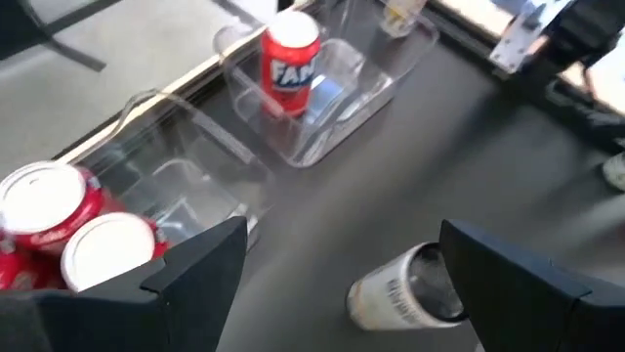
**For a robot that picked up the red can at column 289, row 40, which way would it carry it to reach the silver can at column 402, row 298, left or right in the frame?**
right

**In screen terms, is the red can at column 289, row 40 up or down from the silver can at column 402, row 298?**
up

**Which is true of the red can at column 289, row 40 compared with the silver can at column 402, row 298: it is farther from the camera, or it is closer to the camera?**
farther

